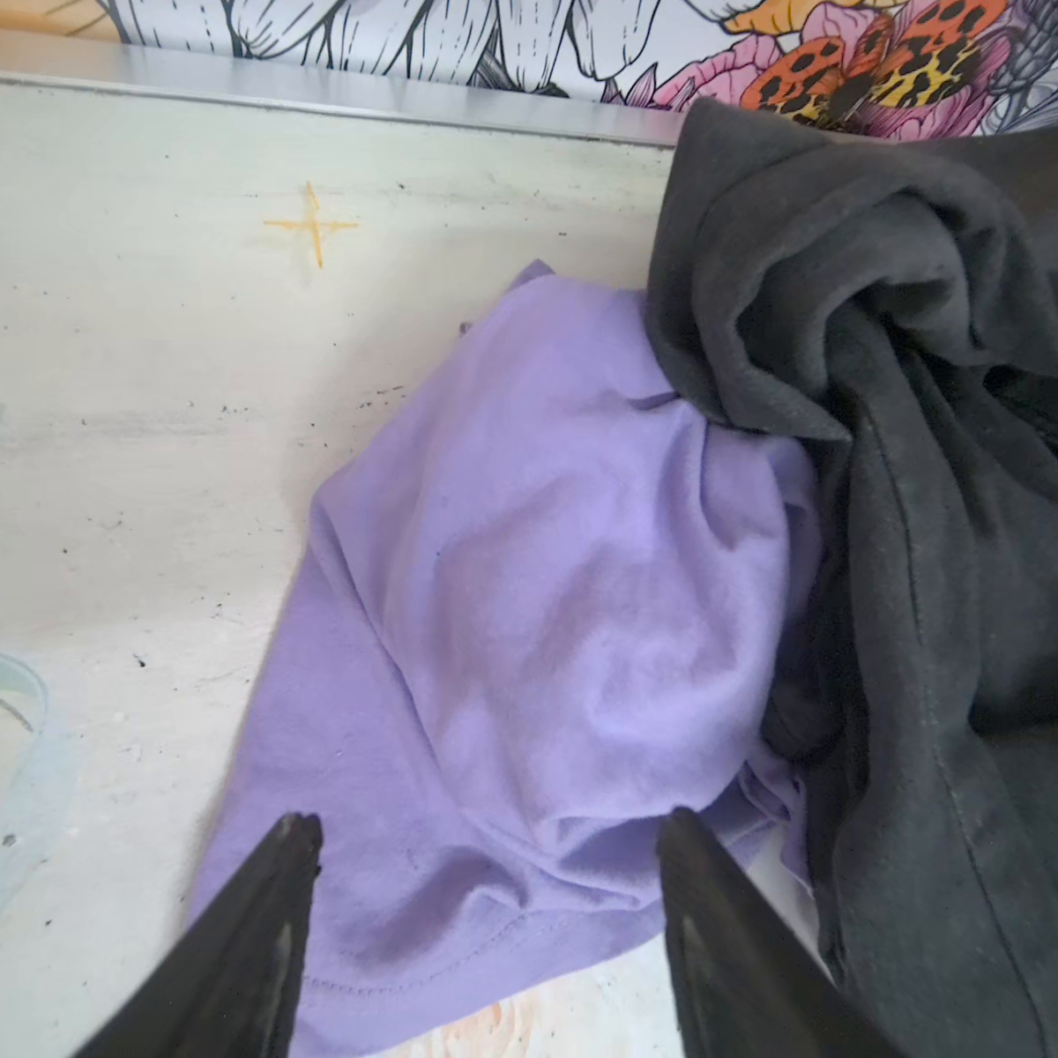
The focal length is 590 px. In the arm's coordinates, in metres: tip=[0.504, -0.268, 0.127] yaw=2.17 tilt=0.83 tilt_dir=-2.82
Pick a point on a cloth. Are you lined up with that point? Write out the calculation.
Cloth: at (536, 597)
Where the gripper would land, going straight down: (387, 787)
Error right in the image ≈ 0.032 m
Error up in the image ≈ 0.049 m
Image right, in the arm's axes = (cos(yaw), sin(yaw)) = (cos(2.17), sin(2.17)) = (-0.564, 0.826)
Image up, in the arm's axes = (-sin(yaw), cos(yaw)) = (-0.826, -0.564)
Move = error right * image right + error up * image up = 0.032 * (-0.564, 0.826) + 0.049 * (-0.826, -0.564) = (-0.059, -0.001) m
Goal = tip + move = (0.504, -0.268) + (-0.059, -0.001) = (0.445, -0.269) m
Distance to move = sqrt((-0.059)^2 + (-0.001)^2) = 0.059 m
Lined up (within 0.02 m)? 0.059 >= 0.02, so no
